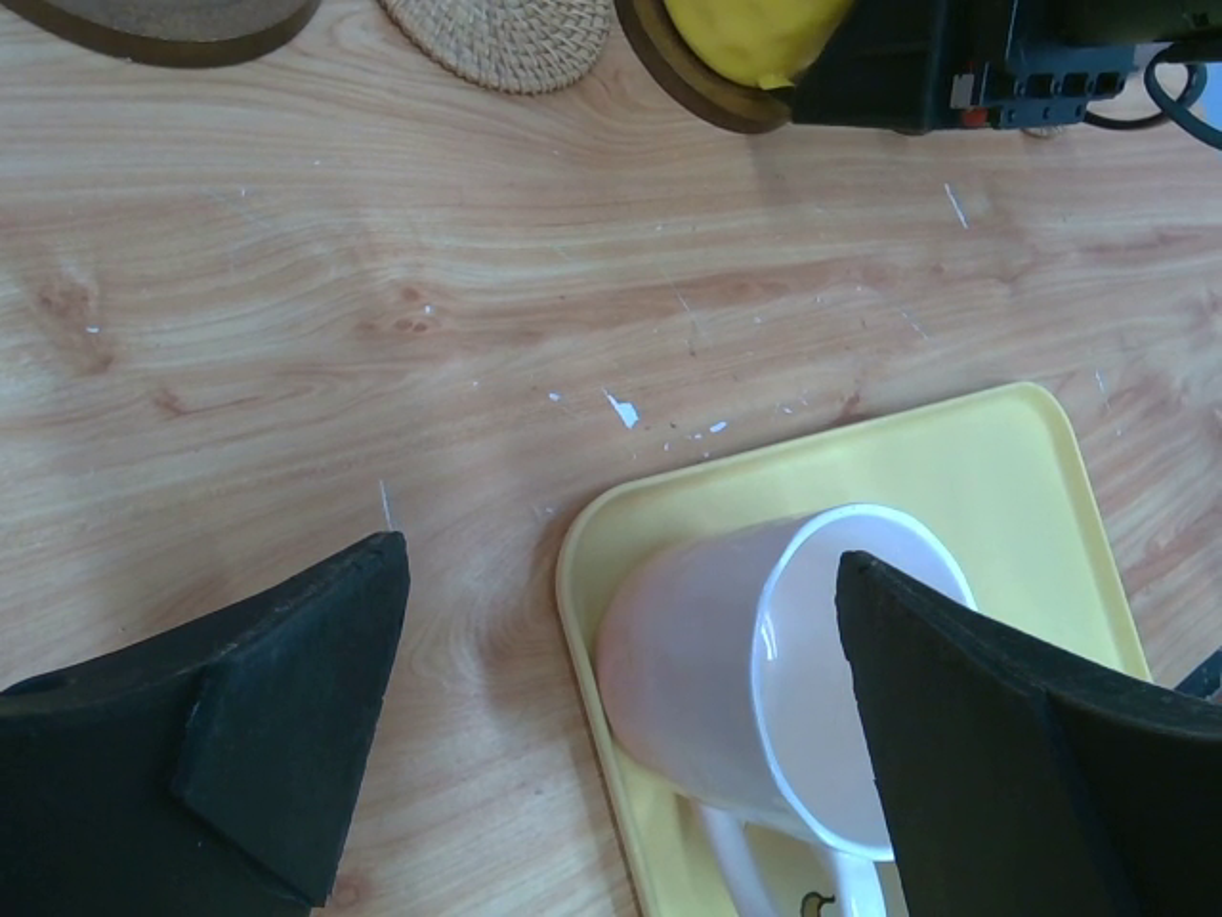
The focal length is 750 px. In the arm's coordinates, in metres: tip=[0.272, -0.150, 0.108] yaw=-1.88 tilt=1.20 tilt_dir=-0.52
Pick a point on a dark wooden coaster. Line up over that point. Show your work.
Dark wooden coaster: pixel (167, 33)
Where the gripper would land: (472, 597)
Offset right in the image ≈ -0.108 m
Offset up in the image ≈ 0.150 m
Image right, in the arm's axes = (cos(yaw), sin(yaw)) = (cos(-1.88), sin(-1.88)) = (-0.304, -0.953)
Image up, in the arm's axes = (-sin(yaw), cos(yaw)) = (0.953, -0.304)
Move = offset right × image right + offset up × image up = -0.108 × (-0.304, -0.953) + 0.150 × (0.953, -0.304) = (0.176, 0.057) m
Goal = tip + move = (0.272, -0.150) + (0.176, 0.057) = (0.448, -0.093) m
Length of the move = √(0.176² + 0.057²) = 0.185 m
Lined up before moving (within 0.02 m)? 0.185 ≥ 0.02, so no
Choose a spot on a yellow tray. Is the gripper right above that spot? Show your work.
Yellow tray: pixel (986, 467)
Where the gripper would land: (472, 597)
Offset right in the image ≈ 0.254 m
Offset up in the image ≈ 0.081 m
Image right, in the arm's axes = (cos(yaw), sin(yaw)) = (cos(-1.88), sin(-1.88)) = (-0.304, -0.953)
Image up, in the arm's axes = (-sin(yaw), cos(yaw)) = (0.953, -0.304)
Move = offset right × image right + offset up × image up = 0.254 × (-0.304, -0.953) + 0.081 × (0.953, -0.304) = (0.000, -0.267) m
Goal = tip + move = (0.272, -0.150) + (0.000, -0.267) = (0.272, -0.417) m
Length of the move = √(0.000² + (-0.267)²) = 0.267 m
Lined up (within 0.02 m)? 0.267 ≥ 0.02, so no
